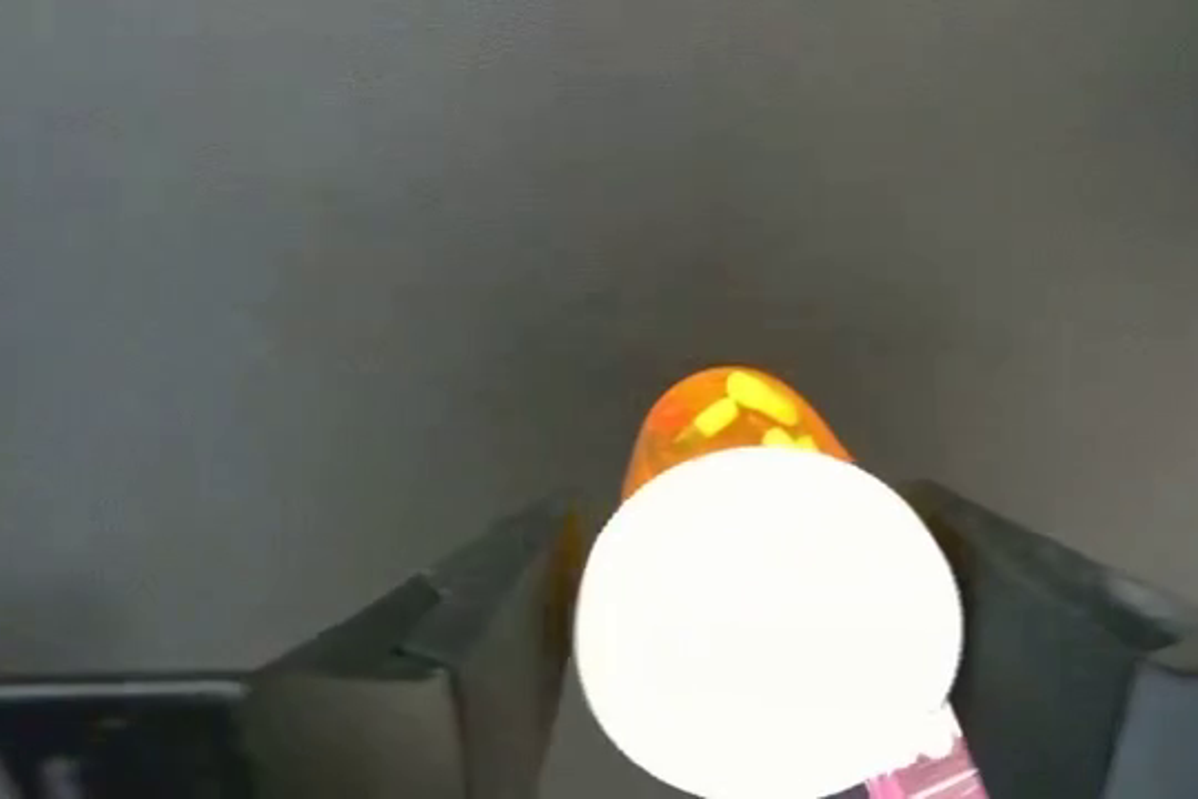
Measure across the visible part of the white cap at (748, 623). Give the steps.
Actual span ≈ 4.1 cm
Endpoints: (577, 623), (961, 623)
Span in pixels = 961 − 577 = 384 px
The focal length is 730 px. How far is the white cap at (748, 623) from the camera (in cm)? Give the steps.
Depth = focal length × actual span ÷ span in pixels = 730 × 4.1 ÷ 384 = 7.8 cm
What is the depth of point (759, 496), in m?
0.07
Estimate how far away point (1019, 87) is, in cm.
13.4
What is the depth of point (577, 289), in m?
0.14
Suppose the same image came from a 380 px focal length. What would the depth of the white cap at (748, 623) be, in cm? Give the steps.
Depth = focal length × actual span ÷ span in pixels = 380 × 4.1 ÷ 384 = 4.1 cm
